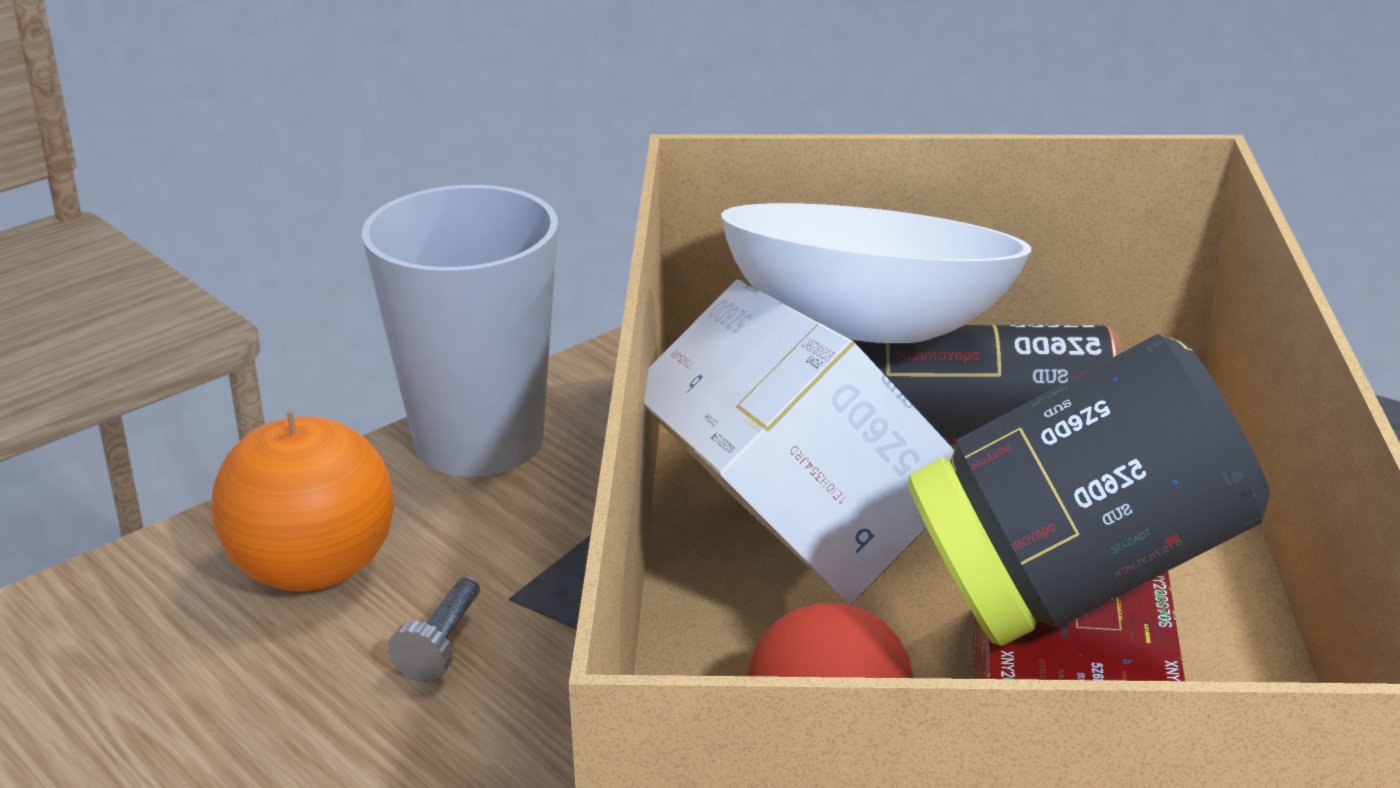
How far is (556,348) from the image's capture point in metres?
2.845

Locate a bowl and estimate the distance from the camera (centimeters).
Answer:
[870,280], 72.9 centimeters

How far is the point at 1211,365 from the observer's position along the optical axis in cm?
88.7

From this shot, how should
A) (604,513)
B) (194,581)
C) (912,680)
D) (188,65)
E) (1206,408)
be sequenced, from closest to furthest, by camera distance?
(912,680) → (1206,408) → (604,513) → (194,581) → (188,65)

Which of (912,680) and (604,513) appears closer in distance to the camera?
(912,680)

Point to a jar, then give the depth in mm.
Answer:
[1091, 490], 570 mm

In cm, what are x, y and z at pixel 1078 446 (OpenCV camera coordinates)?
(11.2, 1.6, 57.4)

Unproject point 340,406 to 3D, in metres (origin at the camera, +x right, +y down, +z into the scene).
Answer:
(-0.504, 0.018, 2.713)

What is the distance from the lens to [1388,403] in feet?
2.894

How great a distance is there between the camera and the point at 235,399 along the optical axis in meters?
1.967

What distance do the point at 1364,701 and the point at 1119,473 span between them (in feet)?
0.307

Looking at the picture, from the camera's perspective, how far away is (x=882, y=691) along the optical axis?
1.738 feet

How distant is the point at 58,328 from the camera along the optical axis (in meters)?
1.961

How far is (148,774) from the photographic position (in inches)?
26.85

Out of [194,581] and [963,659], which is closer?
[963,659]

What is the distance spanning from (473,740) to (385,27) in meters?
3.490

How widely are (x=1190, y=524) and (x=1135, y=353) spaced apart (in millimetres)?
55

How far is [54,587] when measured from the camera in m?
0.778

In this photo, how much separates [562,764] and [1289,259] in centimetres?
34.0
